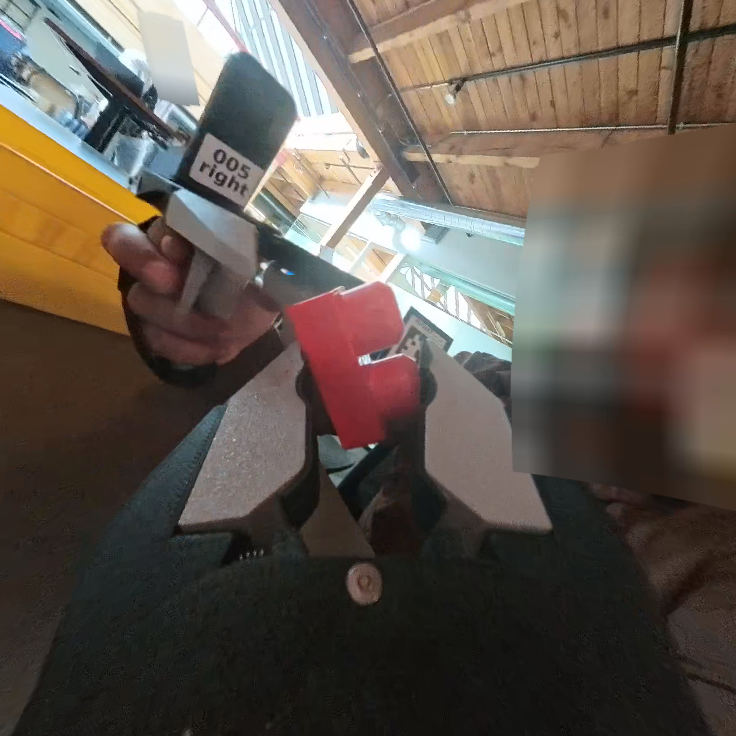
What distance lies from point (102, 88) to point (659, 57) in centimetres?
367.6

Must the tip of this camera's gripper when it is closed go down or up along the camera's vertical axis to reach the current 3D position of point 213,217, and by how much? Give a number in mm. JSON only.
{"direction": "up", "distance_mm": 43}

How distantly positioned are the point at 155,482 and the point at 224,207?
0.20 m

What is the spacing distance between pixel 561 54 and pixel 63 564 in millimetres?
3692

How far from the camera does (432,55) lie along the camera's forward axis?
3104 millimetres

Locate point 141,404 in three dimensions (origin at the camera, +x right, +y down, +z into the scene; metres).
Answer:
(-0.172, 0.028, 0.235)

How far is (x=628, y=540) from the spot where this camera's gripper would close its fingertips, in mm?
303

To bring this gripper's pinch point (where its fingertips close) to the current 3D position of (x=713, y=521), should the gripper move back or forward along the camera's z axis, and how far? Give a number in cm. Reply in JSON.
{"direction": "forward", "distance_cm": 9.9}

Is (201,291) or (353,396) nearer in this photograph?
(353,396)

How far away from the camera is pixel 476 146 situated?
11.344 feet

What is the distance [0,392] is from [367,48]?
446.5 cm

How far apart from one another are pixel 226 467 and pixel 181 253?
5.21 inches

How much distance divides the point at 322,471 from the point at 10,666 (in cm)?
25.3

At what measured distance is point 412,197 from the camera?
15.758 feet

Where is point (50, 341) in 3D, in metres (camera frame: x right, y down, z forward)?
(-0.232, -0.019, 0.225)

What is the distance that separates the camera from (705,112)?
2.05 meters

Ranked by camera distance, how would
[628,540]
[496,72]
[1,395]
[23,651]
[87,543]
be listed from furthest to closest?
[496,72], [628,540], [1,395], [87,543], [23,651]

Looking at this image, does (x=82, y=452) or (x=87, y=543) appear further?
(x=82, y=452)

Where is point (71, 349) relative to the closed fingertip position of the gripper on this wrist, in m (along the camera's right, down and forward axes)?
(-0.224, 0.001, 0.081)

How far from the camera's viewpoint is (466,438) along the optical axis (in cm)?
8.2

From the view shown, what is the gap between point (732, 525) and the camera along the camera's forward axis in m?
0.24

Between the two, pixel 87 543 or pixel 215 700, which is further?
pixel 87 543

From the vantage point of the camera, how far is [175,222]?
125 millimetres

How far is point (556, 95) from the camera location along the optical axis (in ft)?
8.64

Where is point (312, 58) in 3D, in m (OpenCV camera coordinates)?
(-0.622, -3.454, 3.446)

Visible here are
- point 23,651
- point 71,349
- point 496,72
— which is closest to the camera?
point 23,651

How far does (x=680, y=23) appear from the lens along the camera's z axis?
5.077ft
